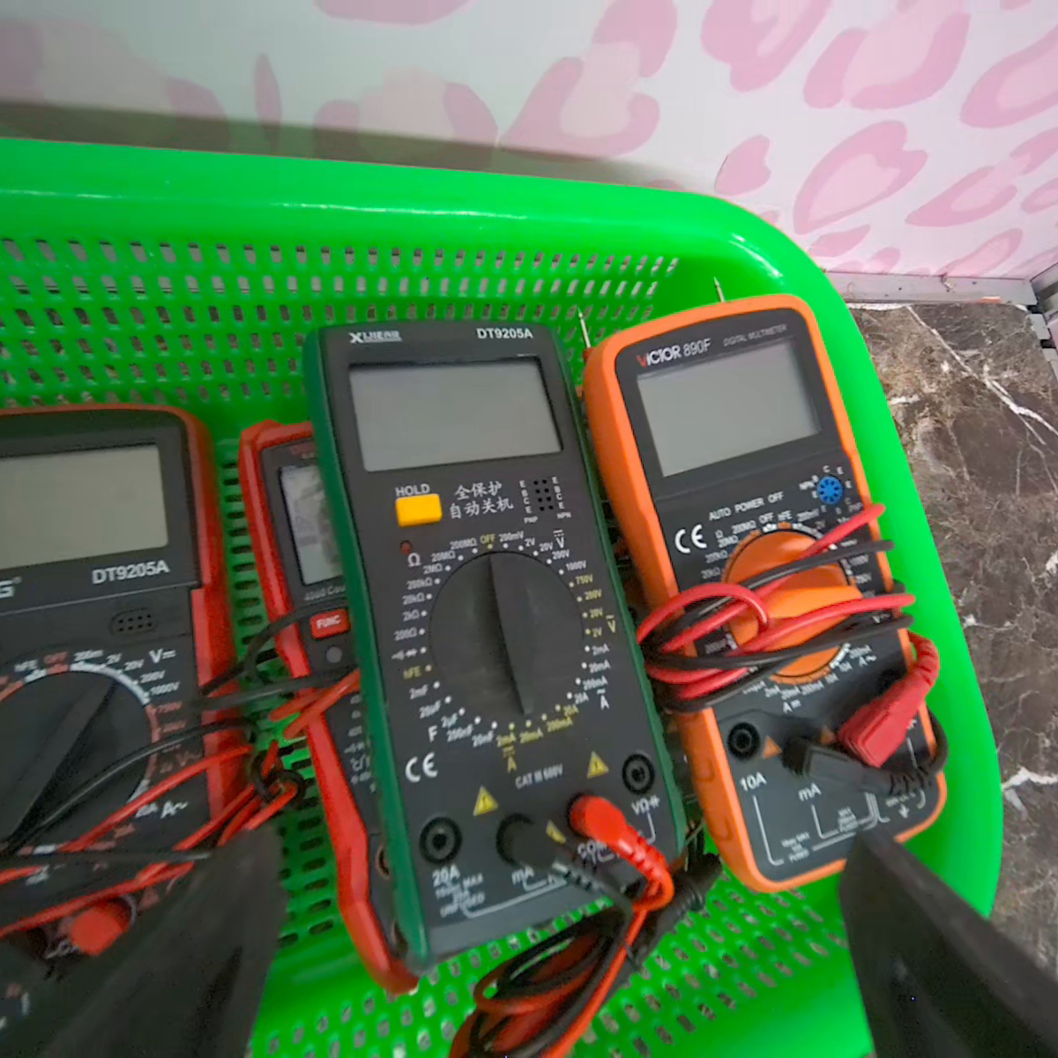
Q: teleop here, will the multimeter seen at (x=512, y=718) fit between the pads at 140 millimetres open? Write 1 for yes and 0 for no.
A: 1
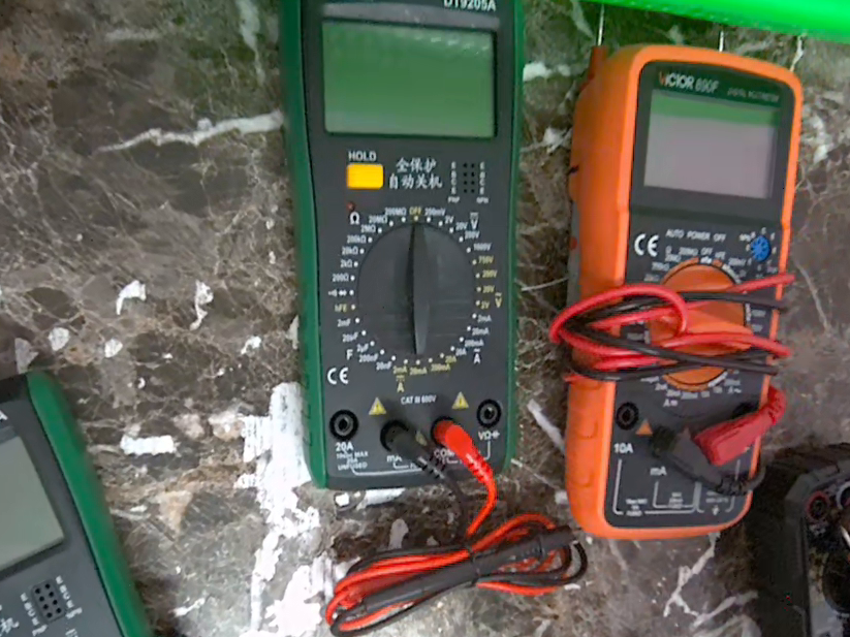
Q: teleop here, will the orange multimeter seen at (x=684, y=141) fit between the pads at 100 millimetres open? Write 1 for yes and 0 for no.
A: 1
